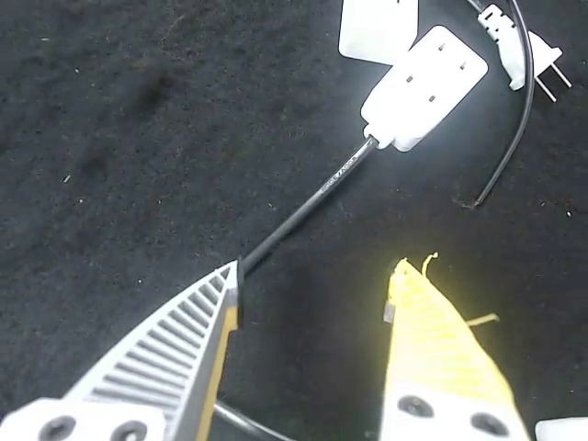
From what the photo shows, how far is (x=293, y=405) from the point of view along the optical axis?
151 millimetres

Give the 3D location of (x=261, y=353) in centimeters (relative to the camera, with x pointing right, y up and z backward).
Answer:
(-0.8, -5.1, -15.4)

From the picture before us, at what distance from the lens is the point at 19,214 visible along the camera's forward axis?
0.518 feet

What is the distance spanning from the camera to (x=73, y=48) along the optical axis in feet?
0.577

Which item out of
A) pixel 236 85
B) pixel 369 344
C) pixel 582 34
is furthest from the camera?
pixel 582 34

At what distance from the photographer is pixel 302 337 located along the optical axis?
0.157 m

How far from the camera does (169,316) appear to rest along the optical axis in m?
0.098

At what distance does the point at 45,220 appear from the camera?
158 mm

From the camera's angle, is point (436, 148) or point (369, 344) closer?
point (369, 344)

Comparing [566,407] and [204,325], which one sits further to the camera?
[566,407]

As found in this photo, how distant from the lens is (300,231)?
0.167m

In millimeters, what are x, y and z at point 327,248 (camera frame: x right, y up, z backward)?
(17, -14, -166)

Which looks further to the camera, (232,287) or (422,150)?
(422,150)

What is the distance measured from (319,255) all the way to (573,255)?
10.9 centimetres

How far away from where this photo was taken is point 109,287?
0.155 metres

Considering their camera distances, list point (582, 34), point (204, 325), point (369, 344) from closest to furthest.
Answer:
point (204, 325) → point (369, 344) → point (582, 34)

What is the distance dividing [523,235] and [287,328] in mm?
106

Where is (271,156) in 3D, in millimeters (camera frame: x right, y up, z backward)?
(-5, 24, -173)

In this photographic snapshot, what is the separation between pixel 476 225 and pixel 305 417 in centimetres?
10.2

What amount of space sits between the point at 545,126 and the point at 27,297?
22.6 centimetres

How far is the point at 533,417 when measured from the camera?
0.158 meters

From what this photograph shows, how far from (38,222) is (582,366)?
0.718 ft

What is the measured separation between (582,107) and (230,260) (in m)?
0.177
